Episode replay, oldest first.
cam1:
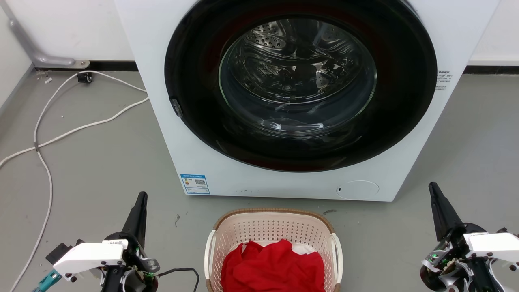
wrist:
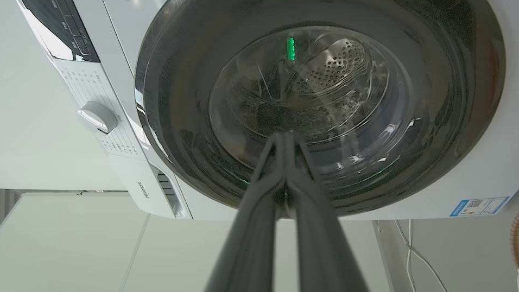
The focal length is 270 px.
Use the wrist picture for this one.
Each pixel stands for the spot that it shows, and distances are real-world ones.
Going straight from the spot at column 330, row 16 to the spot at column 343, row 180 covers 12.5 inches.
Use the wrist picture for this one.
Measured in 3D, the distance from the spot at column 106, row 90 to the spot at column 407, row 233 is 44.2 inches.
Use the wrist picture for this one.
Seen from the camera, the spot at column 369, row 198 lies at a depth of 19.0 inches.
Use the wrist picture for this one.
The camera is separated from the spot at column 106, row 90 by 17.1 inches.
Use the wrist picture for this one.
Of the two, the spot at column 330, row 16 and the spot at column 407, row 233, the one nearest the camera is the spot at column 330, row 16.
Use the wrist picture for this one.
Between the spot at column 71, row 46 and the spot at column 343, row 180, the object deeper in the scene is the spot at column 343, row 180.
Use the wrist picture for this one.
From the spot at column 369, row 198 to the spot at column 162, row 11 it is 17.1 inches.
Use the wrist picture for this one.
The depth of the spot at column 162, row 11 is 11.7 inches.
